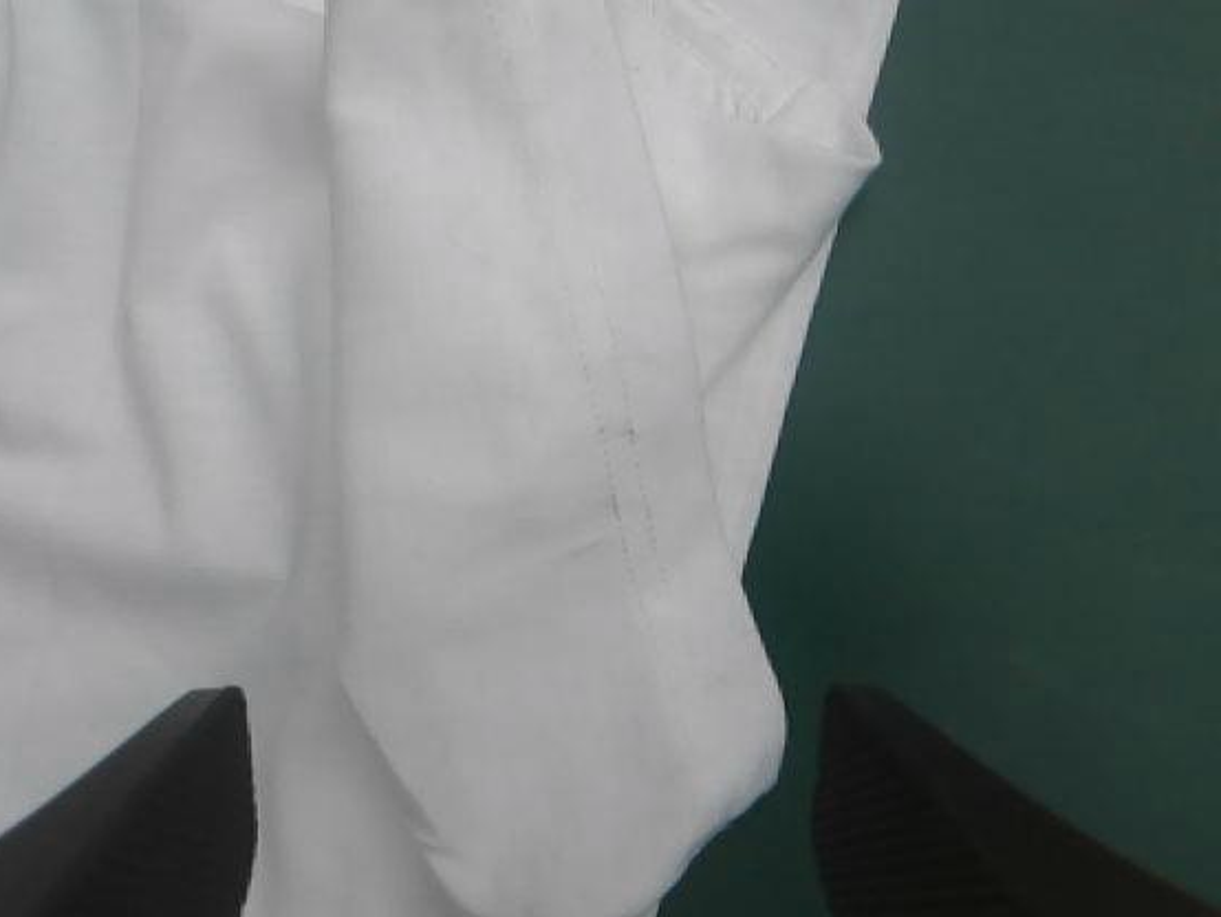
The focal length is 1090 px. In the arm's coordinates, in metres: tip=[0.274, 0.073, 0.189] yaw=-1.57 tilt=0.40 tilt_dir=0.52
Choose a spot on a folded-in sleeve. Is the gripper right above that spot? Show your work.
Folded-in sleeve: pixel (549, 441)
Spot straight below the gripper: (627, 622)
Gap right in the picture: about -0.017 m
Gap up in the picture: about 0.038 m
Picture right, in the arm's axes = (cos(yaw), sin(yaw)) = (cos(-1.57), sin(-1.57)) = (0.001, -1.000)
Picture up, in the arm's axes = (-sin(yaw), cos(yaw)) = (1.000, 0.001)
Move = gap right * picture right + gap up * picture up = -0.017 * (0.001, -1.000) + 0.038 * (1.000, 0.001) = (0.038, 0.017) m
New position = tip + move = (0.274, 0.073) + (0.038, 0.017) = (0.312, 0.090) m
Distance to move = sqrt(0.038^2 + 0.017^2) = 0.042 m
Lined up (within 0.02 m)? 0.042 >= 0.02, so no
